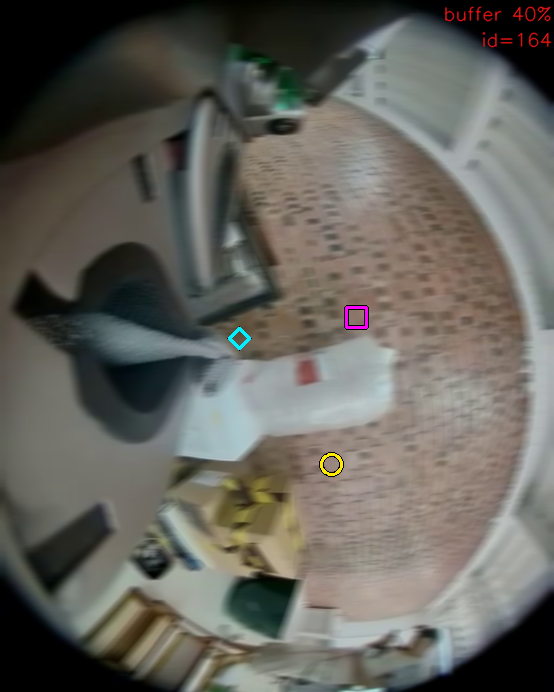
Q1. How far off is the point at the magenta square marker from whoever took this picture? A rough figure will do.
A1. 28 inches.

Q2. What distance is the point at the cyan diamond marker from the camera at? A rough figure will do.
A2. 36 inches.

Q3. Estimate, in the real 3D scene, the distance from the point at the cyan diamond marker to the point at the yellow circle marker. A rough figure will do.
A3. 34 inches.

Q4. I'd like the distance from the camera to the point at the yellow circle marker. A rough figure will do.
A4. 29 inches.

